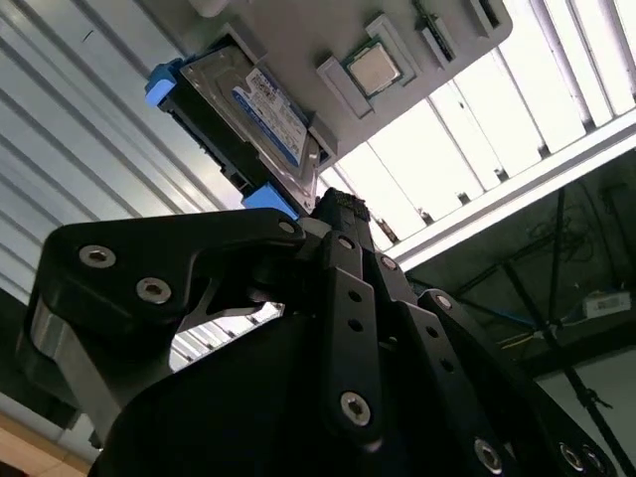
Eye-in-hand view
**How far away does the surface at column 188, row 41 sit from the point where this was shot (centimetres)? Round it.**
32 centimetres

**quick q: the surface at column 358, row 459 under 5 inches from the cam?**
Yes

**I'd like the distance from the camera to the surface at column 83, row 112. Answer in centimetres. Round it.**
36 centimetres

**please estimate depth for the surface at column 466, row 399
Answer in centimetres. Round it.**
8 centimetres

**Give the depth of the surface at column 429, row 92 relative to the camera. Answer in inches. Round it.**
13 inches

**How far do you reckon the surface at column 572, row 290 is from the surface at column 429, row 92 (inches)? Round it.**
57 inches

